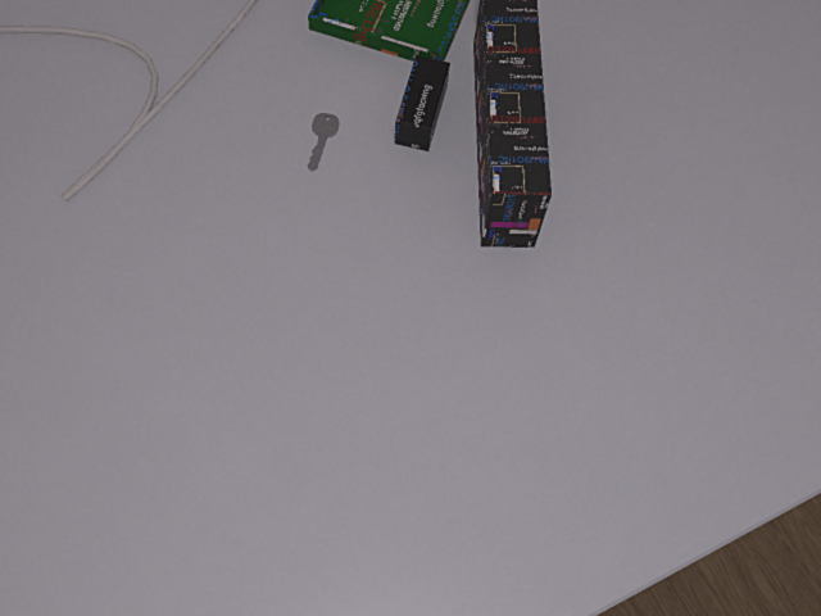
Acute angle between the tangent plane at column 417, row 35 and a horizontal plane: 0°
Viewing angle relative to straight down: 26°
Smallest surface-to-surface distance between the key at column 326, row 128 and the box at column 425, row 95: 0.042 m
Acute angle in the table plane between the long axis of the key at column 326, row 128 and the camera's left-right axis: 77°
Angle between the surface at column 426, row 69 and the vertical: 90°
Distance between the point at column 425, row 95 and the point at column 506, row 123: 0.083 m
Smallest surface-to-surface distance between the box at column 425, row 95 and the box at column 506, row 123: 0.020 m
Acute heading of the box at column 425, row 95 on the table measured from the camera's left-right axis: 76°
